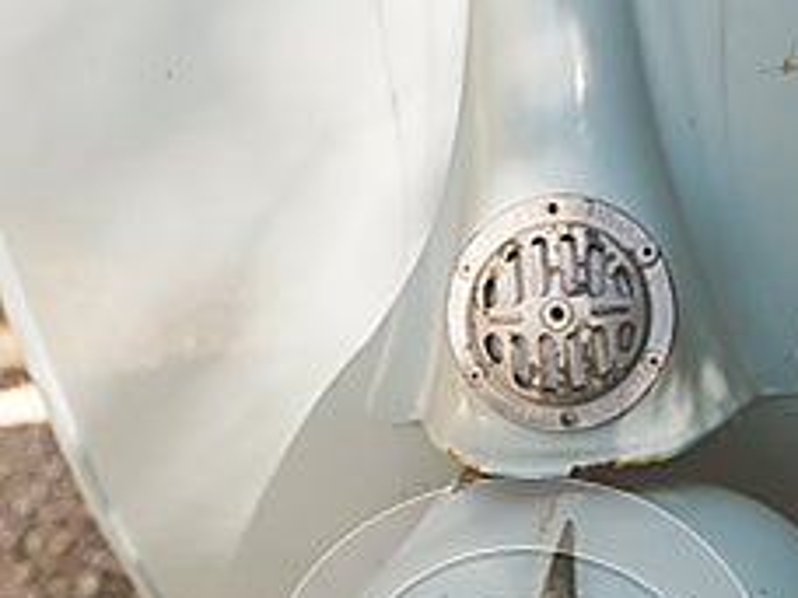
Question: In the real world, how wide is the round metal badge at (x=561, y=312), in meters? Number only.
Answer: 0.091

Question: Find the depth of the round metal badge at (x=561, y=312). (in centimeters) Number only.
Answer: 134.9

